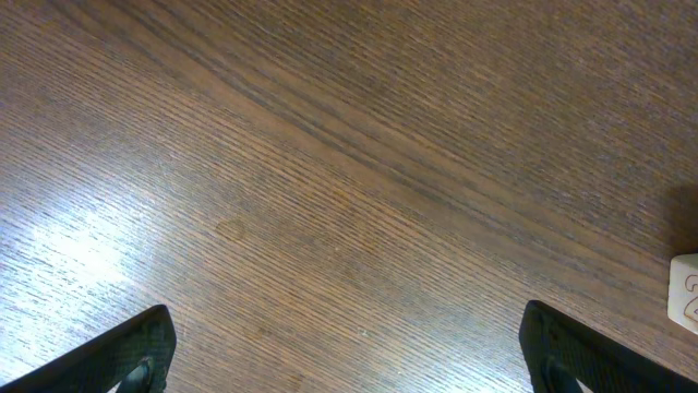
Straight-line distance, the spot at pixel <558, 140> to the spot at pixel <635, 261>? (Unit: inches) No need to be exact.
~3 in.
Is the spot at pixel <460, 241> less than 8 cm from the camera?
No.
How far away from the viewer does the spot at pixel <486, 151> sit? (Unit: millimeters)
~157 mm.
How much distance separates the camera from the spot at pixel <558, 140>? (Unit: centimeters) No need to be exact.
~15 cm.
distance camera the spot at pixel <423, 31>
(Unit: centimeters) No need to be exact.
~15 cm.
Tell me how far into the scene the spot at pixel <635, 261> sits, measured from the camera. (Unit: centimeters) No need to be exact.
~16 cm.
